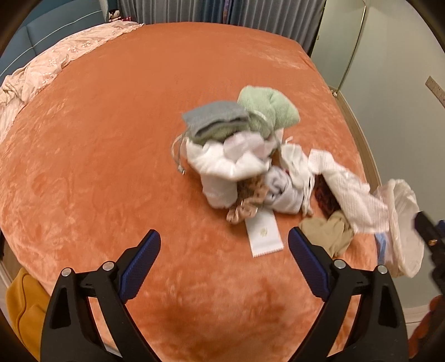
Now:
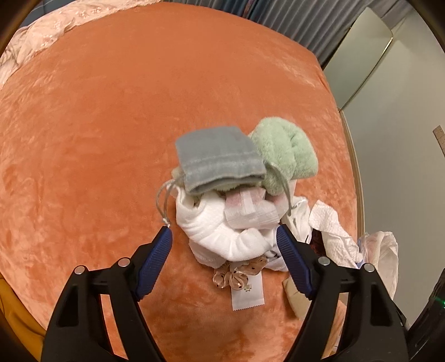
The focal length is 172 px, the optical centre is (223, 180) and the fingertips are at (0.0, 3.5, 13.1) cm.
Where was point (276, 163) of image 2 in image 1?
[257, 110]
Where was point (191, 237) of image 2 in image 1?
[200, 171]
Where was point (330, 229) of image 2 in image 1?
[326, 166]
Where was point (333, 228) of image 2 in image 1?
[329, 165]
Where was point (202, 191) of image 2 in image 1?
[204, 136]
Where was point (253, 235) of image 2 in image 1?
[246, 155]
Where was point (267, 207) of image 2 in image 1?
[255, 137]
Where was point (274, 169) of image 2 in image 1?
[256, 115]
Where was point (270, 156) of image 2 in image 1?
[251, 106]
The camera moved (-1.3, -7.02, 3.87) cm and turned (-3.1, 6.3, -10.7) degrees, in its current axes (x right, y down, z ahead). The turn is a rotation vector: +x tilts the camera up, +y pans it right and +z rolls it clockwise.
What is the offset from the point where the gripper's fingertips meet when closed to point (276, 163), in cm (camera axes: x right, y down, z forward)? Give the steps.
Match in image 1: (257, 110)
Lens distortion: too large to triangulate
Estimated depth: about 14.8 cm
Right of the camera: about 4.8 cm
Down from the camera: about -1.5 cm
From the fingertips = (right, down, depth) - fingertips = (4.8, -1.5, 14.8) - (0.0, 3.5, 13.1) = (4.8, -5.0, 1.7) cm
Between the fingers? no
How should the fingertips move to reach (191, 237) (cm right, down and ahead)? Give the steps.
Match in image 1: (200, 171)
Lens distortion: small
Corrected for the turn = (200, 171) rotated by (3.1, -6.3, 10.7) degrees = (183, 155)
Parallax in y = 155 - 237 = -82 px
Pixels from centre = 155 - 180 = -25 px
Depth = (focal length * move down - pixels from centre * move ahead) / parallax = (172 * (-7.02) - (-25) * 3.87) / (-82) = (-1207.44 - (-96.75)) / (-82) = -1110.69 / (-82) = 13.5 cm
Right of the camera: about -2.6 cm
Down from the camera: about 4.7 cm
From the fingertips = (right, down, depth) - fingertips = (-2.6, 4.7, 13.5) - (0.0, 3.5, 13.1) = (-2.6, 1.2, 0.4) cm
Between the fingers? maybe
